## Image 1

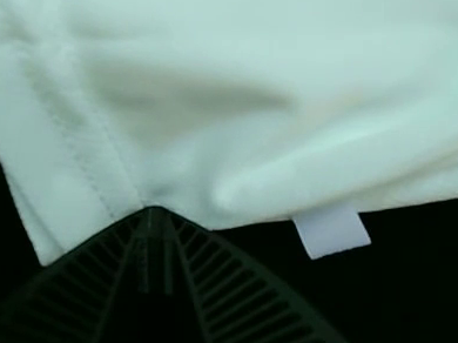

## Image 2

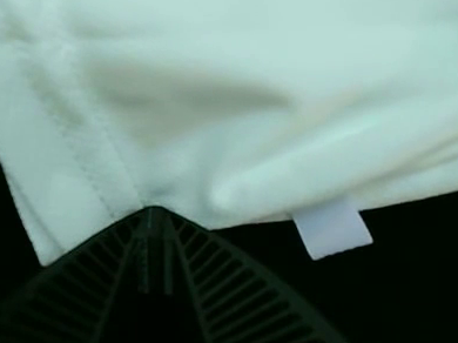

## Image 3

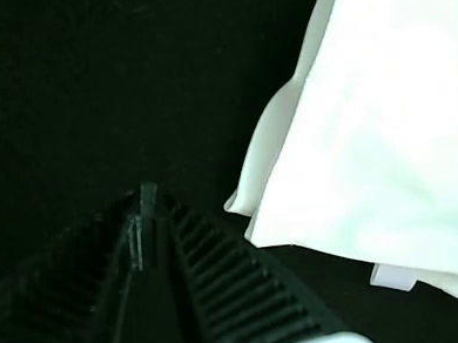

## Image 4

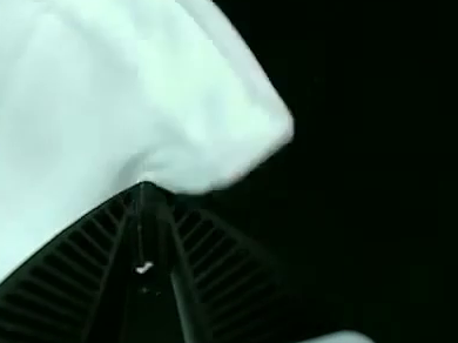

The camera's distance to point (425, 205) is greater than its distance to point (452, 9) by 3.7 centimetres.
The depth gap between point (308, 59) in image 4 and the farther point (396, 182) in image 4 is 2.5 centimetres.
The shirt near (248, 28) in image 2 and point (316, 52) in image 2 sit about 1.9 centimetres from each other.
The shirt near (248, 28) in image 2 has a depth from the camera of 13.5 centimetres.
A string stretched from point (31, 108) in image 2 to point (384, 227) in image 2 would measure 9.8 centimetres.
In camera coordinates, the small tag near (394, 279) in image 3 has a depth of 19.3 centimetres.
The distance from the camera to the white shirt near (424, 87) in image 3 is 17.0 centimetres.
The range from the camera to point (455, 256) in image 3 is 18.5 centimetres.
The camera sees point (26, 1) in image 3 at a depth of 15.6 centimetres.
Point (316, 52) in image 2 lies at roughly 13.8 centimetres from the camera.
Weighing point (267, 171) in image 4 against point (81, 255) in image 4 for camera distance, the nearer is point (81, 255) in image 4.
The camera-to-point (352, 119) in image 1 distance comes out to 14.4 centimetres.
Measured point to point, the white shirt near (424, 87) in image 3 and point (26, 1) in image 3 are 12.6 centimetres apart.
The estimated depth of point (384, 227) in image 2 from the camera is 14.9 centimetres.
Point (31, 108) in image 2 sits 13.3 centimetres from the camera.
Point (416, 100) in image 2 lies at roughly 14.4 centimetres from the camera.
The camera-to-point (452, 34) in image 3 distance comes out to 16.5 centimetres.
